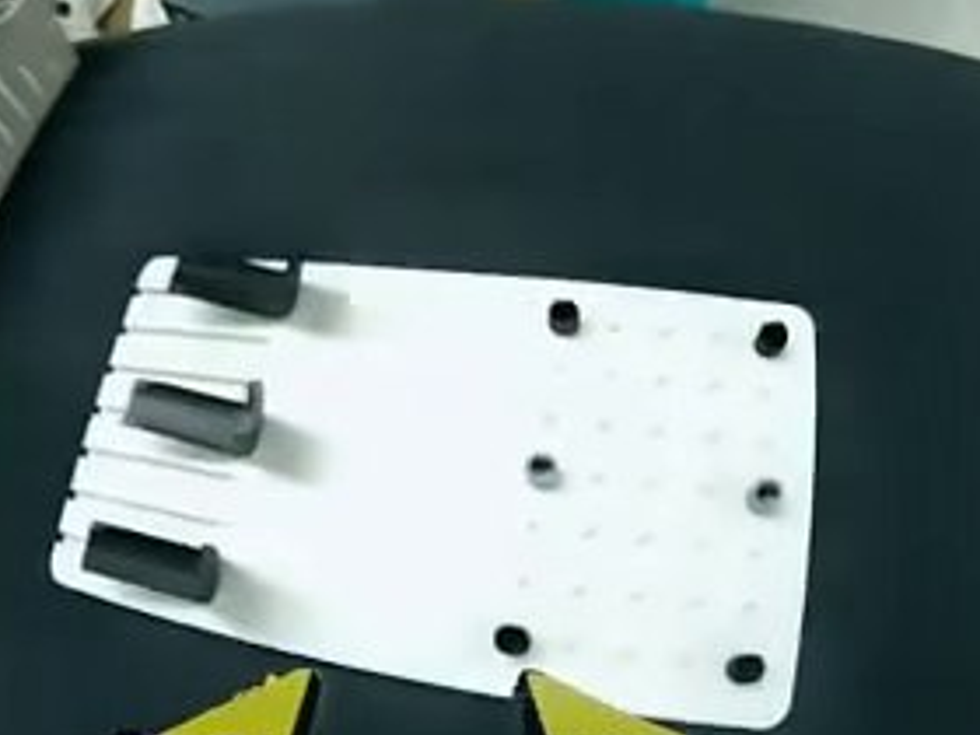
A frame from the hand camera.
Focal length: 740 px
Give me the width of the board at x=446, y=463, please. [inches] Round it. 6 inches.
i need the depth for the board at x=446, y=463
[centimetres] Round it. 27 centimetres.
